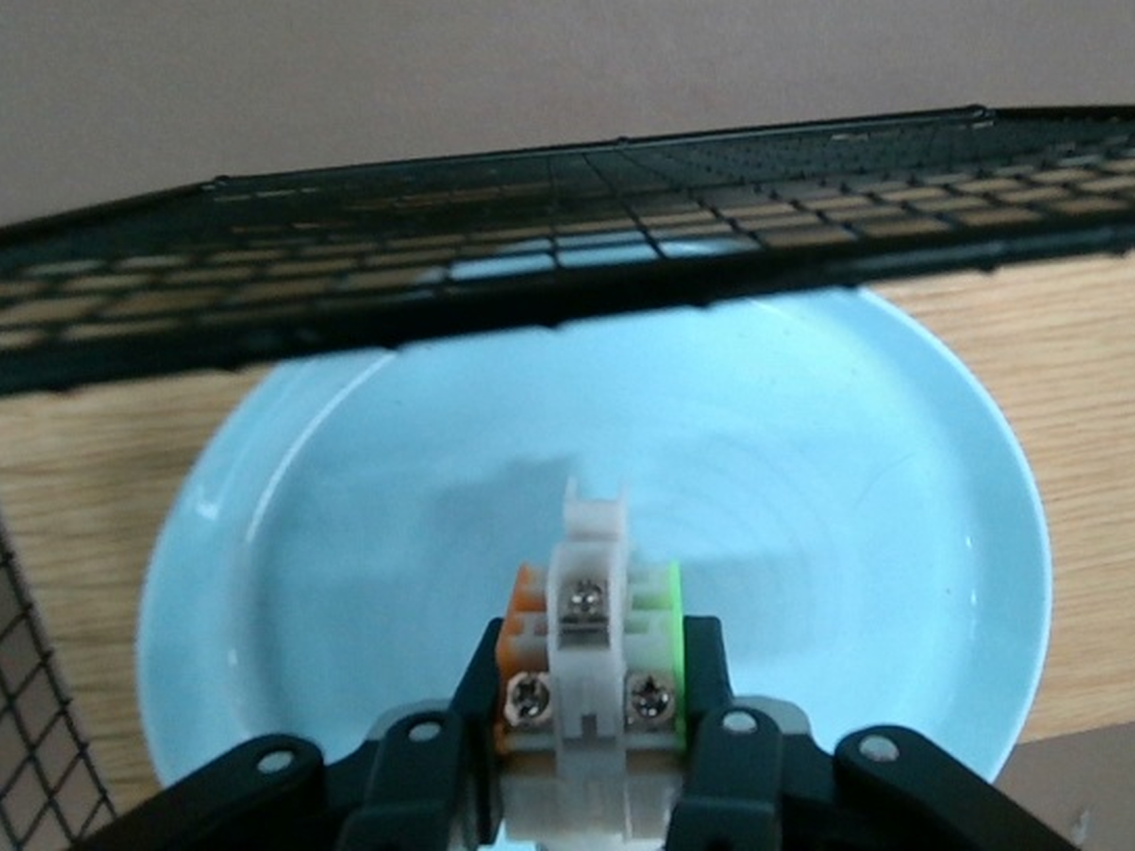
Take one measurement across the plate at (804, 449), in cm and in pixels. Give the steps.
Real size: about 18.7 cm
Opposite edges: (160, 537), (1043, 533)
Apparent size = sqrt((1043 - 160)^2 + (537 - 533)^2) = 883 px
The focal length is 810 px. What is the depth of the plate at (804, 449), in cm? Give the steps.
Distance = focal length * real size / apparent size = 810 * 18.7 / 883 = 17.2 cm
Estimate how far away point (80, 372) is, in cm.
9.8
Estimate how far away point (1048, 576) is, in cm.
18.8
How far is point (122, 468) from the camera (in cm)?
17.3
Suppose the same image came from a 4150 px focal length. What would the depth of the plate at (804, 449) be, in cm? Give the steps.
Distance = focal length * real size / apparent size = 4150 * 18.7 / 883 = 87.9 cm
